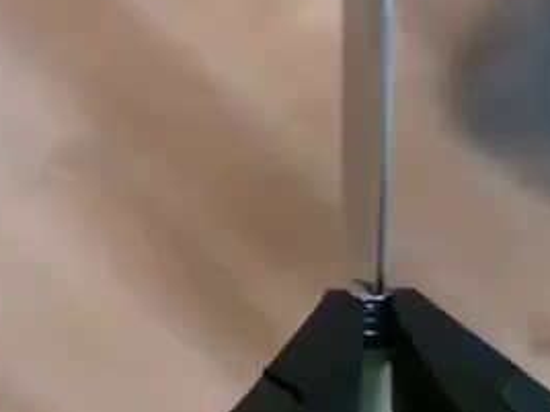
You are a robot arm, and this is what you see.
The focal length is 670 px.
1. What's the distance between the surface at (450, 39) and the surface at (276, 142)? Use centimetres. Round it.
My estimate is 7 cm.
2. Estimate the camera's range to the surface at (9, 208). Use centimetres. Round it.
About 21 cm from the camera.
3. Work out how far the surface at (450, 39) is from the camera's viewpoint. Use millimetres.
The surface at (450, 39) sits about 225 mm away.
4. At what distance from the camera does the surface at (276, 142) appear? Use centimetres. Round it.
About 22 cm.
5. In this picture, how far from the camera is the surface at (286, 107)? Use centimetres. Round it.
I'd say 22 cm.
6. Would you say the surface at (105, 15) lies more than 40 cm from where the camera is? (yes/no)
No
